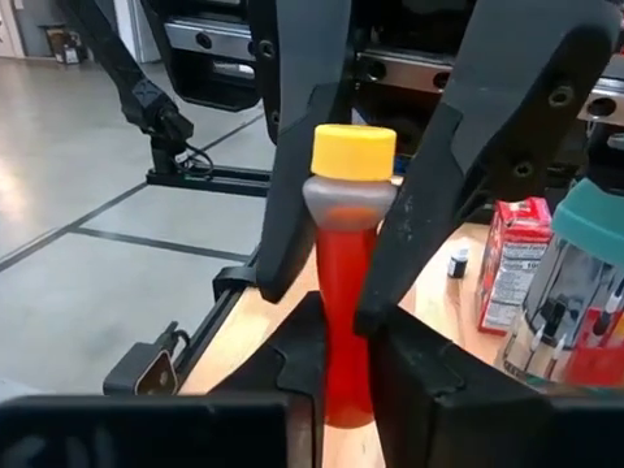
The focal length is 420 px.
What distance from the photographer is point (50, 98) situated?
509.2 cm

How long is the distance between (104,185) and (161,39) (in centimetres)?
309.4

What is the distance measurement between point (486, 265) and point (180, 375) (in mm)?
314

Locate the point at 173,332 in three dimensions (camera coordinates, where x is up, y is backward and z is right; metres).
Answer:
(-0.083, -0.353, -0.118)

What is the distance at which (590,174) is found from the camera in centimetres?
13.7

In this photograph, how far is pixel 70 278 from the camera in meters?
1.90

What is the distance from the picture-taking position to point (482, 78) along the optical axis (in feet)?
0.31

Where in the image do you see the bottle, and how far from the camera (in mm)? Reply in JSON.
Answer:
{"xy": [343, 299], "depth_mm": 91}

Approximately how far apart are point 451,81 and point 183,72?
107 mm

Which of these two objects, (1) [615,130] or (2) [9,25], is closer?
(1) [615,130]

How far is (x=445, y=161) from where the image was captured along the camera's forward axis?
0.308 ft

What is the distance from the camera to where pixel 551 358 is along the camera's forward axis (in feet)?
0.78

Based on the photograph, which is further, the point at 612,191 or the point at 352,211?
the point at 612,191

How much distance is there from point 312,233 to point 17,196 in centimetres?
321.3

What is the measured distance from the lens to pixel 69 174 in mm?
3039

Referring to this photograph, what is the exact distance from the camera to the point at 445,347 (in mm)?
73

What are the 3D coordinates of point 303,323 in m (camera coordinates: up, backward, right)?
(-0.018, -0.084, -0.002)

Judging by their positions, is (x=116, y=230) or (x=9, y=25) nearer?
(x=116, y=230)
